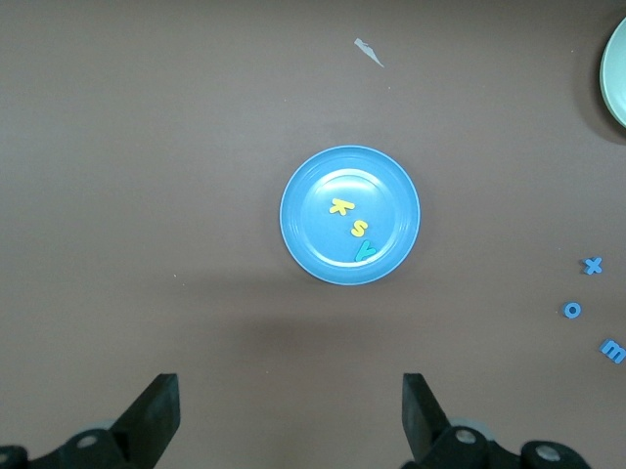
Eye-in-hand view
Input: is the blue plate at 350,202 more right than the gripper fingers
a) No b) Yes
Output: b
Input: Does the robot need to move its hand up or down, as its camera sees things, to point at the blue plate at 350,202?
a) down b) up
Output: b
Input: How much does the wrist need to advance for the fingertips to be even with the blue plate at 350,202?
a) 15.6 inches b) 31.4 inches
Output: a
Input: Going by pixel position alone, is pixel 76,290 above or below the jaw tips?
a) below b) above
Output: b
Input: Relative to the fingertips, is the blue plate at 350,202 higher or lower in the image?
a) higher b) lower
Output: a
